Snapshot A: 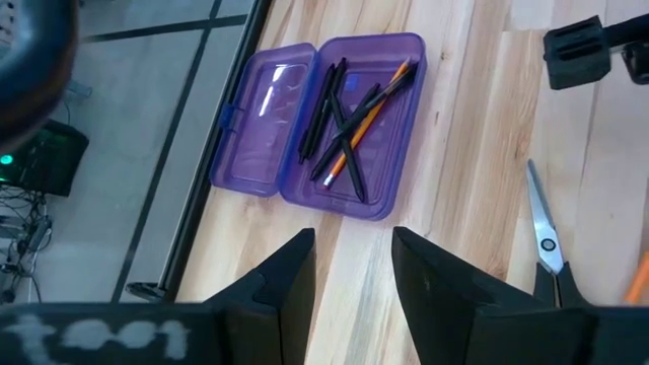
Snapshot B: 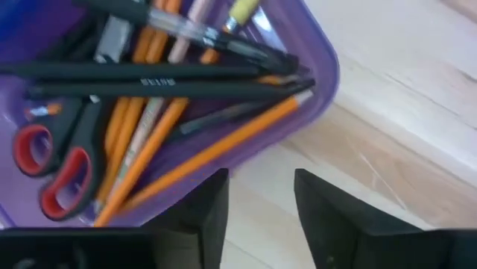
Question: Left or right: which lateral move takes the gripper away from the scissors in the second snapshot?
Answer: right

